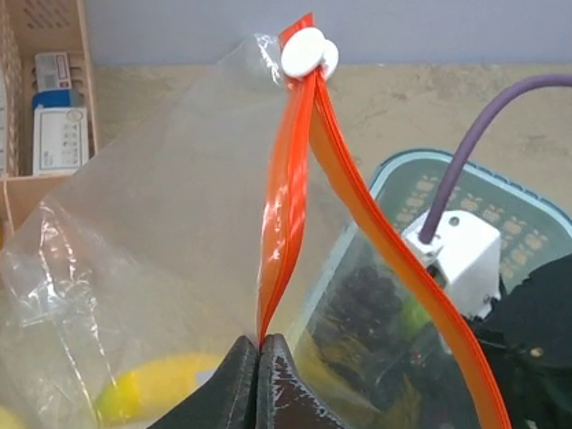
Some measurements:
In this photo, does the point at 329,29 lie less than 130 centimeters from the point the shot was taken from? yes
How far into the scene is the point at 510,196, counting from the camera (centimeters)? 45.8 centimeters
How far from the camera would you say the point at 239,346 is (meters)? 0.128 meters
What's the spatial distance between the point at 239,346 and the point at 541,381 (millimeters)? 154 millimeters
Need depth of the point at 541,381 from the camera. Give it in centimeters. 21.8 centimeters
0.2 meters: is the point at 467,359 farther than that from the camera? no
